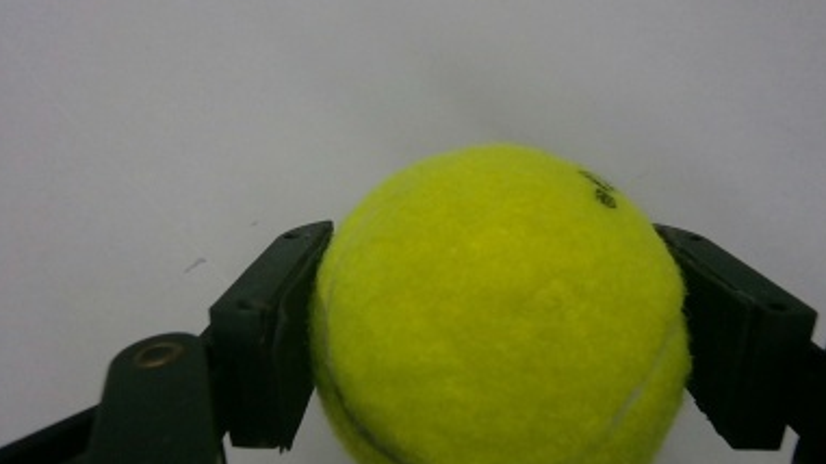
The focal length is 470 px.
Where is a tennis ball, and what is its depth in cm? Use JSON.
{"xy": [501, 361], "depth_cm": 6.4}
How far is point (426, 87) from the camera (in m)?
0.143
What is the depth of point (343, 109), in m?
0.141
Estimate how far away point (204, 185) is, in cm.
13.4
